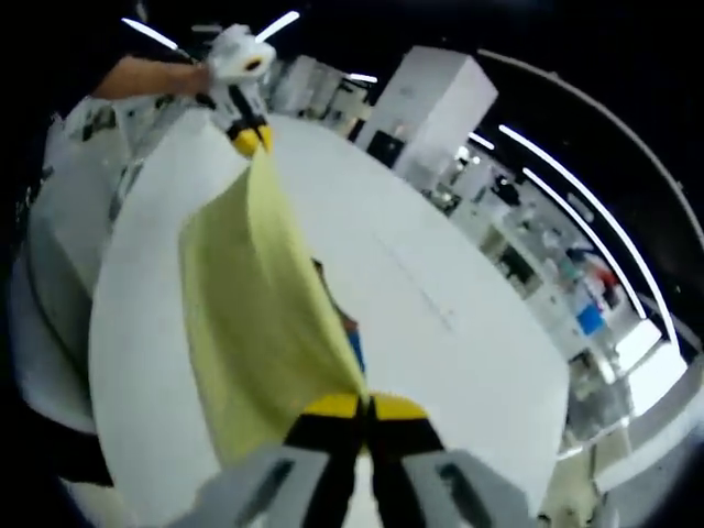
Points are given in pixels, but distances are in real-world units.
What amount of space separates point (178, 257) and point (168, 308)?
3.53 inches

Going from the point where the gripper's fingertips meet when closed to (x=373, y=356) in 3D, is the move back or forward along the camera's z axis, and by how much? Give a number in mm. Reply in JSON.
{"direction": "forward", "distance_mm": 179}

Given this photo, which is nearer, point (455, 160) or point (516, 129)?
point (455, 160)

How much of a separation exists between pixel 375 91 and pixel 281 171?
3023 millimetres

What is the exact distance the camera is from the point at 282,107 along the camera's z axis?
4.186 m

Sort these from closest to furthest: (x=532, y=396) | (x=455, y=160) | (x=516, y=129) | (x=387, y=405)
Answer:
(x=387, y=405), (x=532, y=396), (x=455, y=160), (x=516, y=129)

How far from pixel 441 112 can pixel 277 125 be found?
7.077 feet

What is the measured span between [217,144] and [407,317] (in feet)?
2.627

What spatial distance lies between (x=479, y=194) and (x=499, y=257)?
1.189m

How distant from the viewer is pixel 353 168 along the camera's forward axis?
36.19 inches

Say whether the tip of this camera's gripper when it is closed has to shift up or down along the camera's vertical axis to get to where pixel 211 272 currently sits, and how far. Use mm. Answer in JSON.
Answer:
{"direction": "up", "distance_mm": 68}

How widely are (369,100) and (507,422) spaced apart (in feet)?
11.819

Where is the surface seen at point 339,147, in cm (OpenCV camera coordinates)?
(-12.3, -76.3, 114.0)

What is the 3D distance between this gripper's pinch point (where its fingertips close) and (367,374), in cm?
16.7

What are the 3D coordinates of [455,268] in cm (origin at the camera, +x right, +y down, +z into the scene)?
(28.4, -4.3, 65.2)

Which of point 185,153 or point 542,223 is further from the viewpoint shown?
point 542,223

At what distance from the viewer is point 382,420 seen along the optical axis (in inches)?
3.18

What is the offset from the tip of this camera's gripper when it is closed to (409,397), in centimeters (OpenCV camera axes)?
(5.5, 10.1, 15.6)

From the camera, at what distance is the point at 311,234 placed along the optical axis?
1.443 ft

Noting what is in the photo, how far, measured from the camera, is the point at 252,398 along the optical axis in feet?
0.540

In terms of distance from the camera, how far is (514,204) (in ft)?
11.354

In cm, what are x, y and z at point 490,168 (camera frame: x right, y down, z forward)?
(133.4, -118.6, 191.3)

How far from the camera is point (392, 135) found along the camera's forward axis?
233.2 cm

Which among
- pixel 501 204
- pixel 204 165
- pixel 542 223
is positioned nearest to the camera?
pixel 204 165

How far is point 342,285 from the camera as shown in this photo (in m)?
0.380

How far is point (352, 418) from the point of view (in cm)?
8.2

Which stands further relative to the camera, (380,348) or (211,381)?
(380,348)
